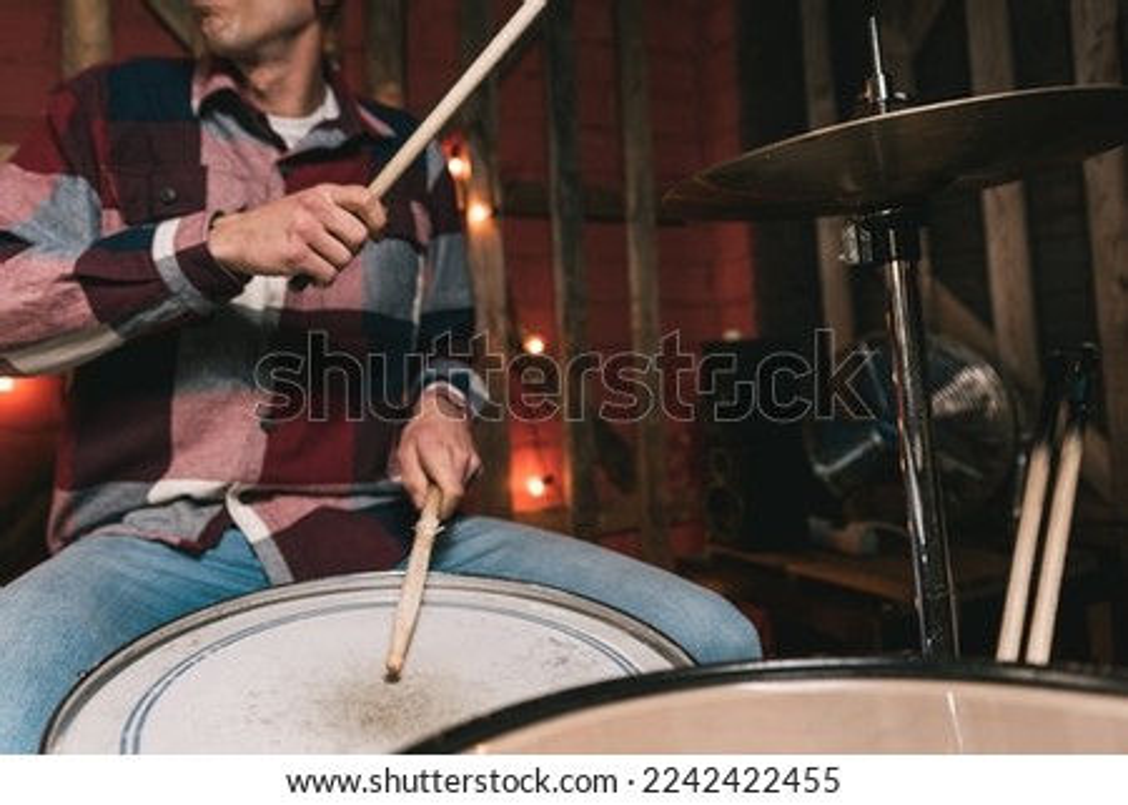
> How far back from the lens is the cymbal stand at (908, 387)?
96.6 cm
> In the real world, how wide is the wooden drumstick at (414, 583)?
1.2 cm
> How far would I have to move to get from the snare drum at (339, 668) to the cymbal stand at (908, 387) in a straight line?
47.3 cm
